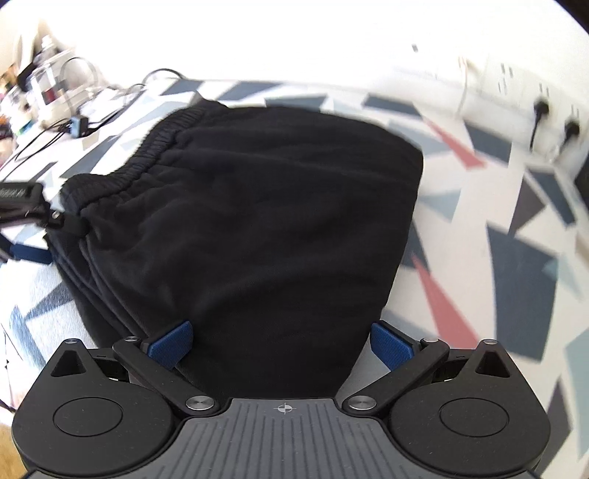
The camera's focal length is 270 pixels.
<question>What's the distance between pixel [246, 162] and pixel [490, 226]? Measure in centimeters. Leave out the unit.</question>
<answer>23.5</answer>
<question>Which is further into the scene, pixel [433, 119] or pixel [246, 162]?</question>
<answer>pixel [433, 119]</answer>
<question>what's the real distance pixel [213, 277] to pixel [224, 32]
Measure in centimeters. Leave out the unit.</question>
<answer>48.2</answer>
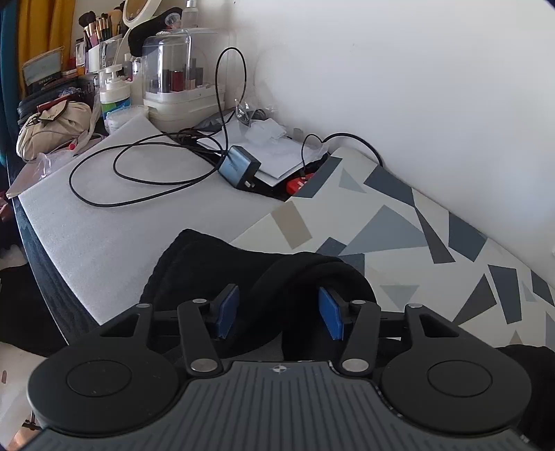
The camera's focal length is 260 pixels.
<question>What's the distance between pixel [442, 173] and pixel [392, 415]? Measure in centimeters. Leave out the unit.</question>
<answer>52.2</answer>
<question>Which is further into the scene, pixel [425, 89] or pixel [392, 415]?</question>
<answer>pixel [425, 89]</answer>
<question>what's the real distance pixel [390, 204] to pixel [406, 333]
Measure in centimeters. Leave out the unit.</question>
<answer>40.0</answer>
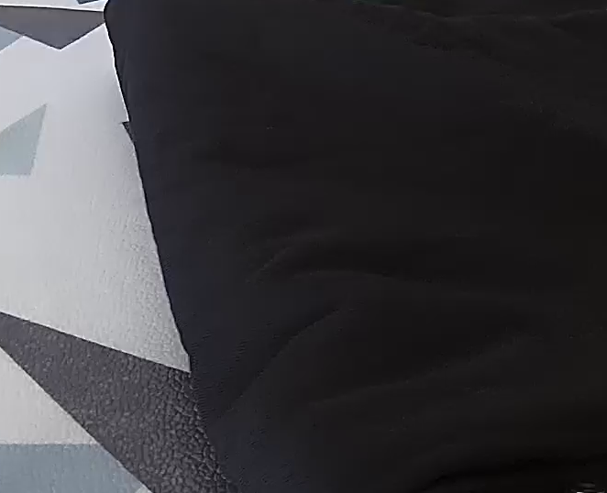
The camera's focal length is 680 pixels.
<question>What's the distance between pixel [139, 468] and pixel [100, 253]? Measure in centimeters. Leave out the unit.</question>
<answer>8.7</answer>
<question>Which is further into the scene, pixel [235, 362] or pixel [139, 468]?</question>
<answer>pixel [139, 468]</answer>
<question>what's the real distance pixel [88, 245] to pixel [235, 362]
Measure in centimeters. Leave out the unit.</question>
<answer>10.7</answer>
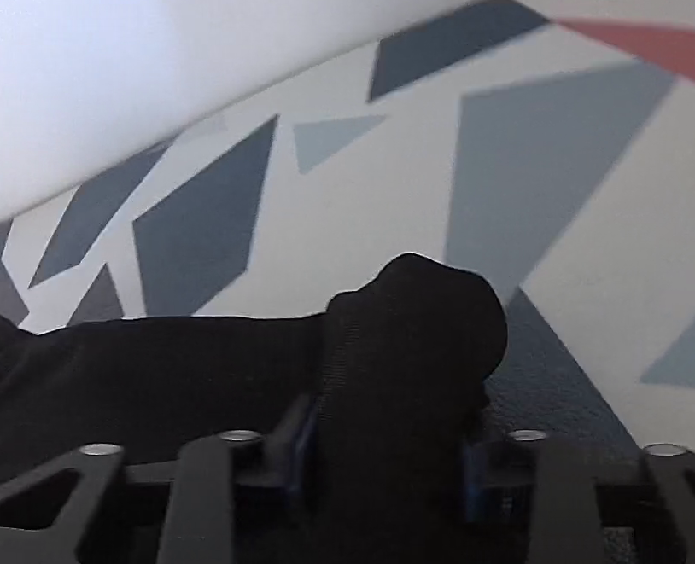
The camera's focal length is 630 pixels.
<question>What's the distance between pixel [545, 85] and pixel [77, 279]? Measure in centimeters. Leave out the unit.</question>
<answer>28.2</answer>
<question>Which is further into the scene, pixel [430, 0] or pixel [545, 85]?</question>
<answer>pixel [430, 0]</answer>
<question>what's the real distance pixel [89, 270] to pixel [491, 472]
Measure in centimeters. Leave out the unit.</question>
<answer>31.8</answer>
